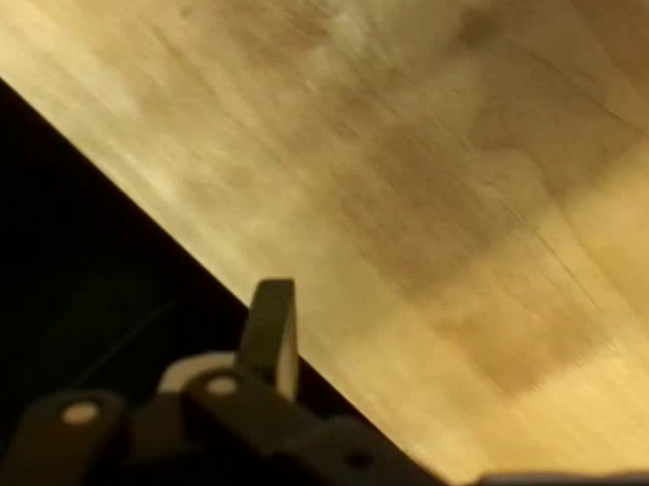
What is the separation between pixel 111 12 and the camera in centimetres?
35.4

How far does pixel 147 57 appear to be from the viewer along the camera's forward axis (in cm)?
36.2

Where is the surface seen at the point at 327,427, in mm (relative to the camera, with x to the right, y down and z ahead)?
(0, 24, 95)

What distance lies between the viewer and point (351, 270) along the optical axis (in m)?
0.397

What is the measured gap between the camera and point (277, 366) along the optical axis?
0.126m

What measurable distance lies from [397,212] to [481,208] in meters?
0.042

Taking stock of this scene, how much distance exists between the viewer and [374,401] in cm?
43.6

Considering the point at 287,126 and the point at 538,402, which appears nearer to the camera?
the point at 287,126

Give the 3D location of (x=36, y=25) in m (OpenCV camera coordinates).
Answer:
(-0.134, -0.102, 0.364)

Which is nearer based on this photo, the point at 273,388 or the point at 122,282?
the point at 273,388

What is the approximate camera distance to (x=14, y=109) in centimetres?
39.4

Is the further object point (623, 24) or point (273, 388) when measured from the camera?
point (623, 24)

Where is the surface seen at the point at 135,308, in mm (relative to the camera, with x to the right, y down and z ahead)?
(-99, 35, 397)

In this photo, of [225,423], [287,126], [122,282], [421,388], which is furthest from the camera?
[421,388]

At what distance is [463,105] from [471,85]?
0.010 metres

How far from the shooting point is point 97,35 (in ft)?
1.183

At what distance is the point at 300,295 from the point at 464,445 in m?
0.138

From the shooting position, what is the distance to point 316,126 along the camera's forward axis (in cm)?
36.2

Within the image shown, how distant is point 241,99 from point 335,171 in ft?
0.186

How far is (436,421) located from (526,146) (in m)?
0.177

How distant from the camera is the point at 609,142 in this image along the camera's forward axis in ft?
1.117

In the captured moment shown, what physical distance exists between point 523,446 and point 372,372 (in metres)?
0.103

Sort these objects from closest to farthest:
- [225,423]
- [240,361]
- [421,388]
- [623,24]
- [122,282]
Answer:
[225,423]
[240,361]
[623,24]
[122,282]
[421,388]
